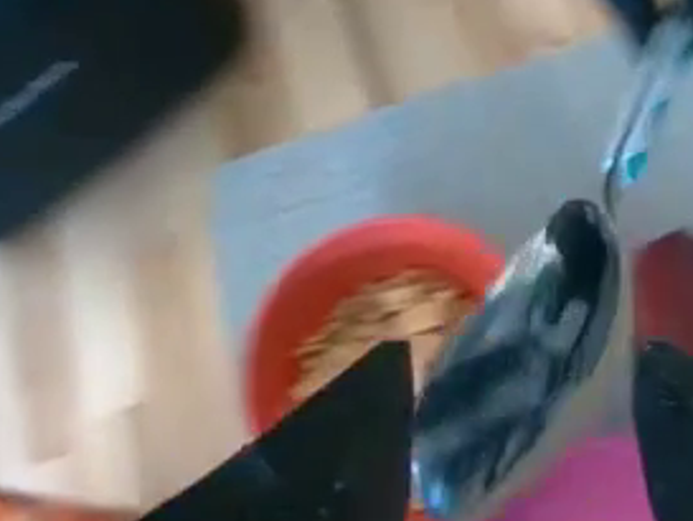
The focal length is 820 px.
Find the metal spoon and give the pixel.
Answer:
(521,364)

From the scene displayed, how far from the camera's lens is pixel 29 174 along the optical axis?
51.7 cm

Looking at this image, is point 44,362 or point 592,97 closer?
point 592,97

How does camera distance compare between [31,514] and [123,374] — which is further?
[123,374]

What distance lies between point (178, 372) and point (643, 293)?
275mm

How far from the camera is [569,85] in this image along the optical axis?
1.533 ft

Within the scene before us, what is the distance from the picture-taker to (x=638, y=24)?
20.3cm

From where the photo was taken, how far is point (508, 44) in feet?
1.60

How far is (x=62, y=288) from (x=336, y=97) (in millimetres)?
212

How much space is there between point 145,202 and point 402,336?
0.693 ft

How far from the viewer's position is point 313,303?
0.44m

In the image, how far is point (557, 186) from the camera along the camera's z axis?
45.5 centimetres

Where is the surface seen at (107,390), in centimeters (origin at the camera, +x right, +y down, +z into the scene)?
(-14.1, 7.7, 51.7)

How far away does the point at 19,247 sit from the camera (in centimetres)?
56.8

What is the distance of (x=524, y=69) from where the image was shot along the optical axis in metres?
0.48

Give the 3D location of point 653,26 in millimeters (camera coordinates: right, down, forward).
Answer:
(81, -61, 206)

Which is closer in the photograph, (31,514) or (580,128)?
(31,514)

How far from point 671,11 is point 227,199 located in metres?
0.36
